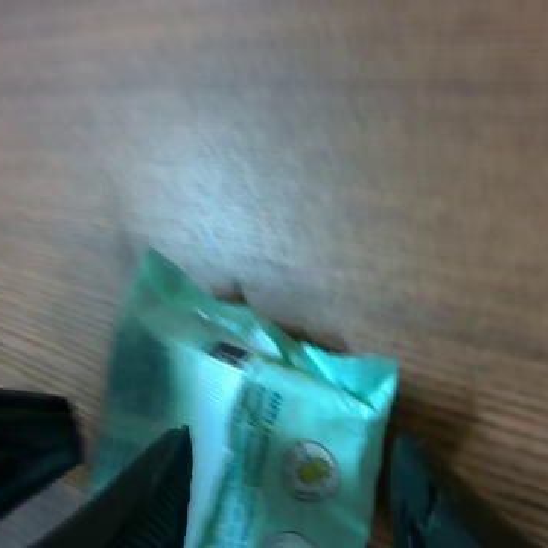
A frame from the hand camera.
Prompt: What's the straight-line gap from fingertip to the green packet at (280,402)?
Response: 0.010 metres

